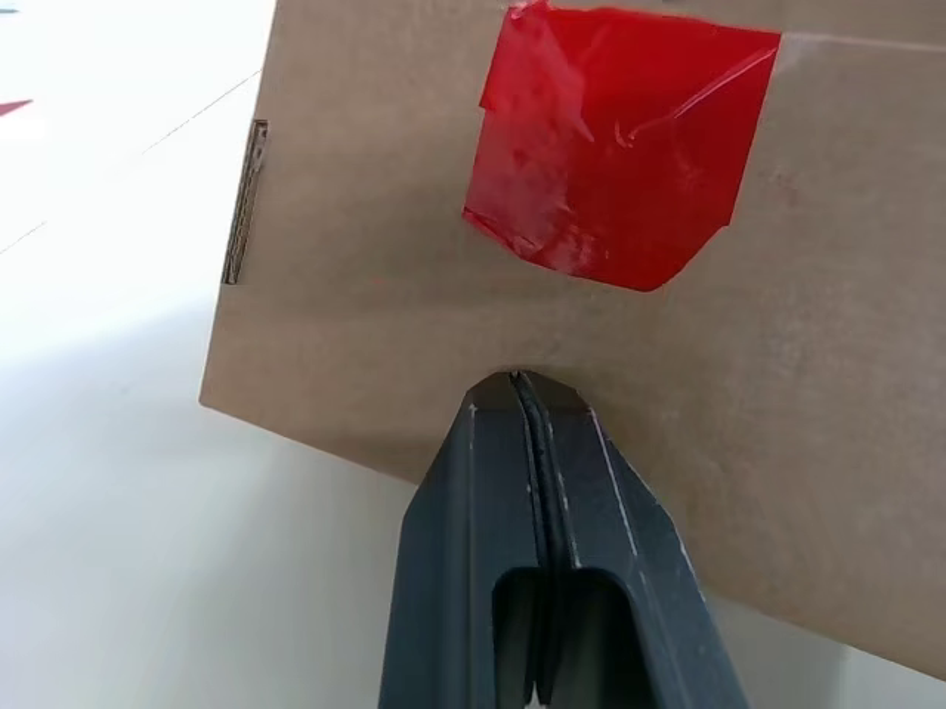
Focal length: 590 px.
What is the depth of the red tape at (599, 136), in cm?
8.9
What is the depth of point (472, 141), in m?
0.094
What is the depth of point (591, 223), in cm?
9.0
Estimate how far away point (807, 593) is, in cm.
8.4
